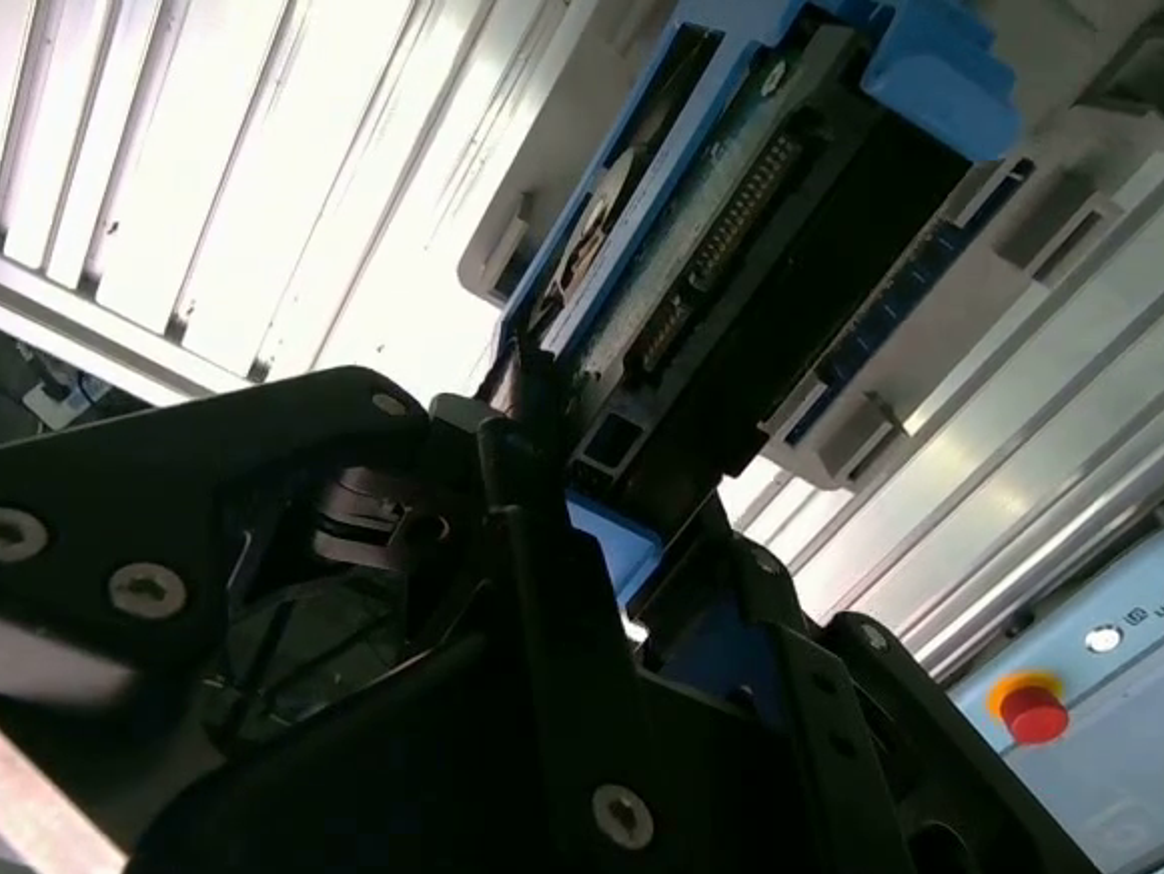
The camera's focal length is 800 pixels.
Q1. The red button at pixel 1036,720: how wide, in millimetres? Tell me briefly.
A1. The red button at pixel 1036,720 is roughly 28 millimetres across.

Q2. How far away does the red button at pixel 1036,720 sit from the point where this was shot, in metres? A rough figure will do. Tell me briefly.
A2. The distance from the camera to the red button at pixel 1036,720 is 0.39 metres.

